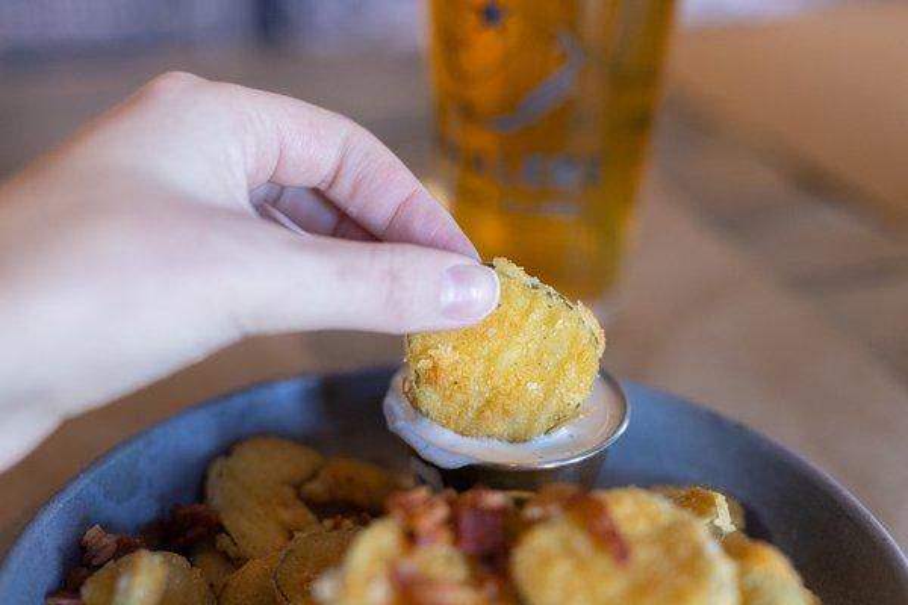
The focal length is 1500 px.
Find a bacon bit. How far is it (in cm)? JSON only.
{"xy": [600, 525], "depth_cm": 31.1}
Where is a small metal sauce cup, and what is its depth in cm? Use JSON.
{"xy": [531, 471], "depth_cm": 37.3}
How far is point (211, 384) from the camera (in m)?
0.499
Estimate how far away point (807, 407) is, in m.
0.494
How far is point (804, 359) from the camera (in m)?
0.524
